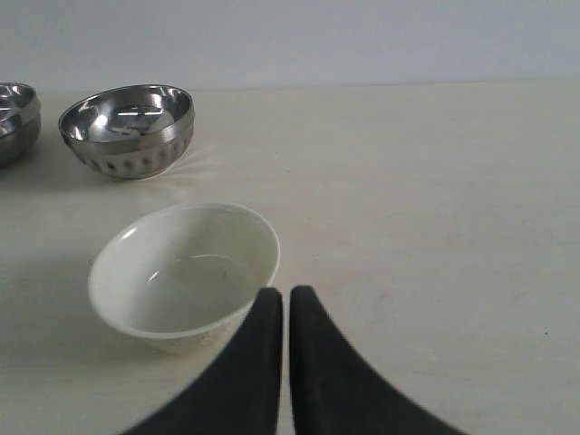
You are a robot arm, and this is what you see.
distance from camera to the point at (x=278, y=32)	0.646 meters.
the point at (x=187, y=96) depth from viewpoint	0.515 meters.
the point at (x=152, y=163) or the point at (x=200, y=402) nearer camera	The point at (x=200, y=402).
